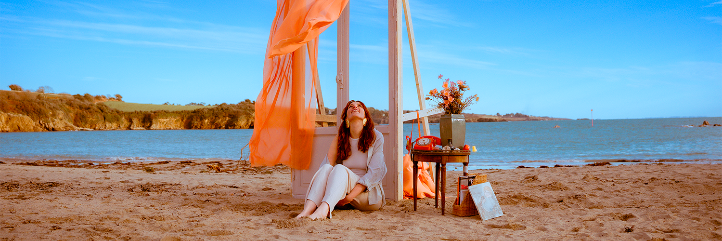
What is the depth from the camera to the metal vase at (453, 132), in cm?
327.1
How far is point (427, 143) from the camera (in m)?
3.305
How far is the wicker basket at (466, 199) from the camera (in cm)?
311.7
